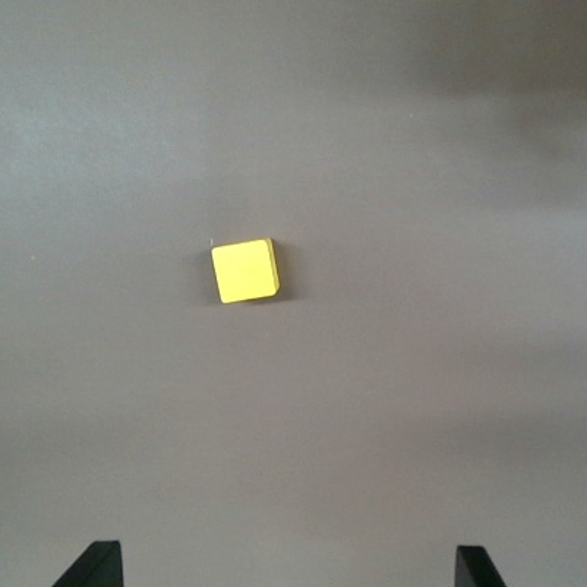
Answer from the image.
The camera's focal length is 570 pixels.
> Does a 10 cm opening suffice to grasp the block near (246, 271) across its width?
Yes
